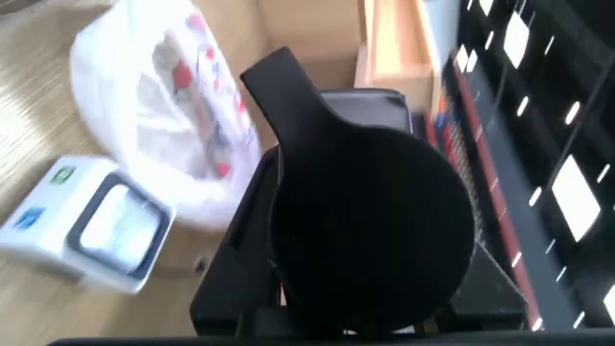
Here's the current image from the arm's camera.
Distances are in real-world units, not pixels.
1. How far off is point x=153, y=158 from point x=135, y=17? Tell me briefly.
About 16.2 cm, straight-line.
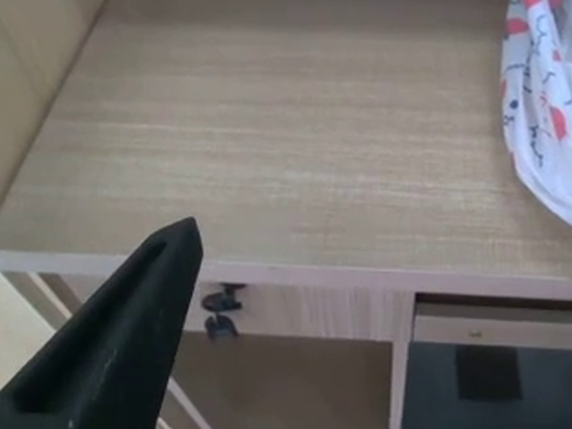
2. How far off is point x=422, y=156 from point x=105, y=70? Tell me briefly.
About 28.5 cm, straight-line.
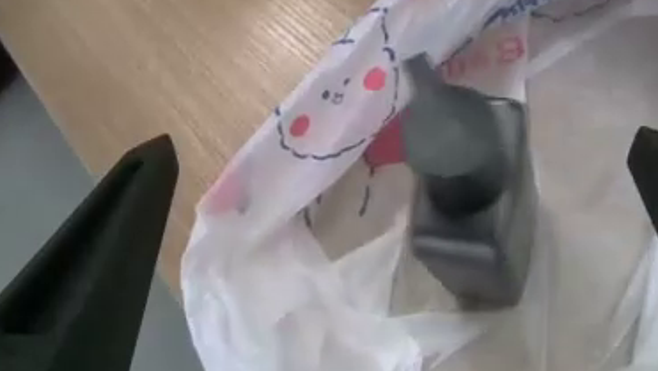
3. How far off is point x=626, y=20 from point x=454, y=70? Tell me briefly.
About 9.1 cm, straight-line.
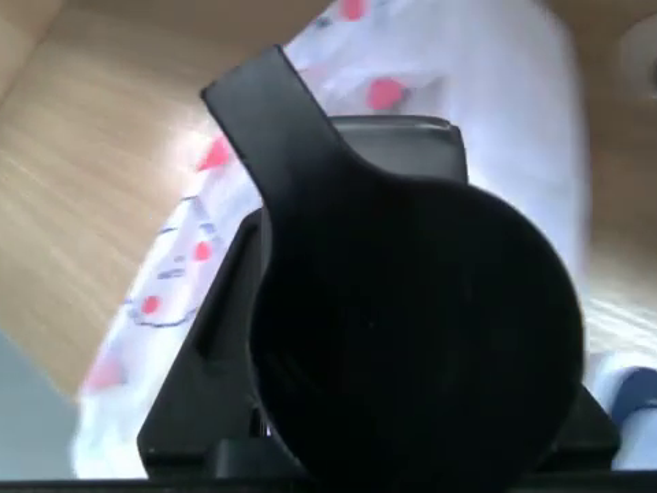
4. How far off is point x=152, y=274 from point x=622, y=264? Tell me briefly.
About 25.3 cm, straight-line.
